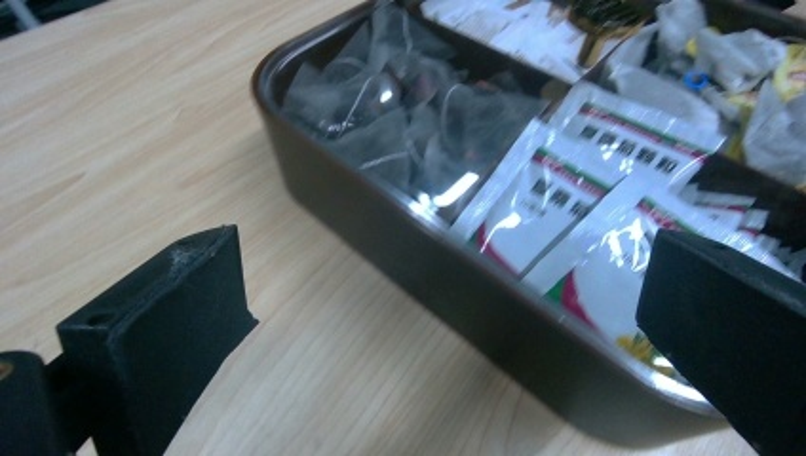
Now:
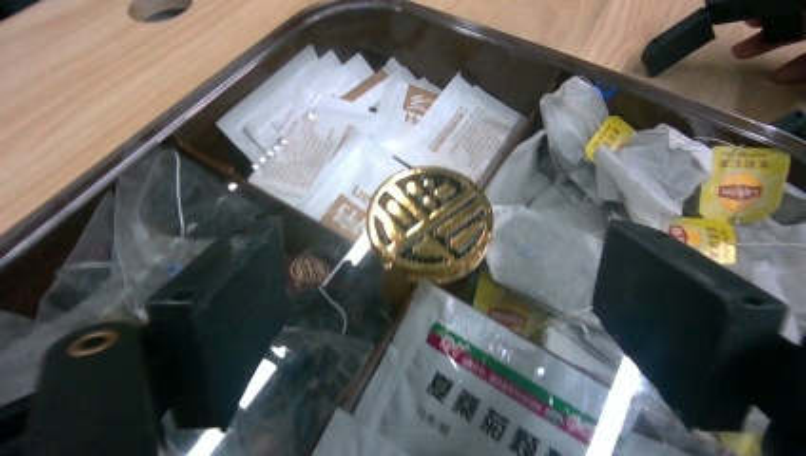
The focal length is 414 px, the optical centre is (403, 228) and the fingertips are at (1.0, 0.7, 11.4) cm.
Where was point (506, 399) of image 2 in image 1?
[634, 136]
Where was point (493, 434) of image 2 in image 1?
[626, 151]
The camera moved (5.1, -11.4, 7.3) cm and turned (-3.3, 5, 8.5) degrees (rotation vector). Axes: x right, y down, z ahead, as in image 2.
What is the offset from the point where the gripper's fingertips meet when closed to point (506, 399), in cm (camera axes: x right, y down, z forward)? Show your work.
Same point in image 1: (634, 136)
Lens distortion: small
With the camera's turn undone = (634, 136) rotated by (3.3, -5, -8.5) degrees = (575, 85)
Shift in y = 85 - 399 = -314 px
Pixels from centre = 85 - 228 = -143 px
Depth = (focal length * move down - pixels from centre * move ahead) / shift = (414 * (-11.4) - (-143) * 7.3) / (-314) = (-4719.6 - (-1043.9)) / (-314) = -3675.7 / (-314) = 11.7 cm
Right of the camera = (x - centre x) * depth / focal length = (506 - 403) * 11.7 / 414 = 2.9 cm
Down from the camera = (y - centre y) * depth / focal length = (399 - 228) * 11.7 / 414 = 4.8 cm
From the fingertips = (right, down, depth) - fingertips = (2.9, 4.8, 11.7) - (1.0, 0.7, 11.4) = (1.9, 4.1, 0.3) cm
Would closing now pinch that exact spot? no
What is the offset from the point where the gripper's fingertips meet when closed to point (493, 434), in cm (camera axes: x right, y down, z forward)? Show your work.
Same point in image 1: (626, 151)
Lens distortion: small
With the camera's turn undone = (626, 151) rotated by (3.3, -5, -8.5) degrees = (569, 101)
Shift in y = 101 - 434 = -333 px
Pixels from centre = 101 - 228 = -127 px
Depth = (focal length * move down - pixels from centre * move ahead) / shift = (414 * (-11.4) - (-127) * 7.3) / (-333) = (-4719.6 - (-927.1)) / (-333) = -3792.5 / (-333) = 11.4 cm
Right of the camera = (x - centre x) * depth / focal length = (493 - 403) * 11.4 / 414 = 2.5 cm
Down from the camera = (y - centre y) * depth / focal length = (434 - 228) * 11.4 / 414 = 5.7 cm
From the fingertips = (right, down, depth) - fingertips = (2.5, 5.7, 11.4) - (1.0, 0.7, 11.4) = (1.5, 5.0, 0.0) cm
Would closing now pinch that exact spot? no
